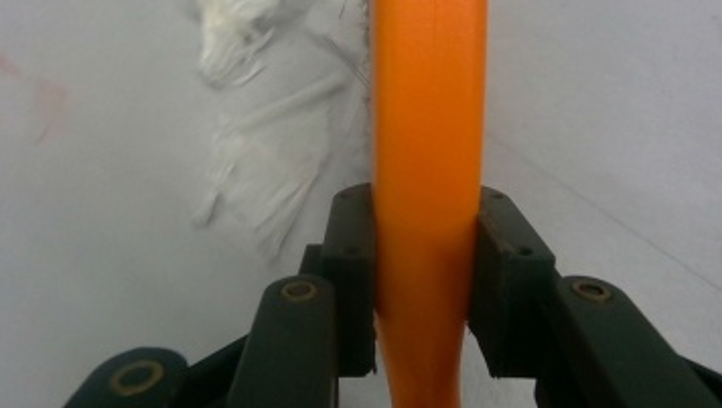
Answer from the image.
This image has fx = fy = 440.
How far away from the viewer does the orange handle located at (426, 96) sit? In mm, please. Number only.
83
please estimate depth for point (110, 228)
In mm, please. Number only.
178
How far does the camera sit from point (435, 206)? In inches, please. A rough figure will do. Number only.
3
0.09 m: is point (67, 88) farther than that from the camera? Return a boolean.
true
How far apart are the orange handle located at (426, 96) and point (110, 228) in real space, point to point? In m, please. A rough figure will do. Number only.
0.15
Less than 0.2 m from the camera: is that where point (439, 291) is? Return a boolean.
true
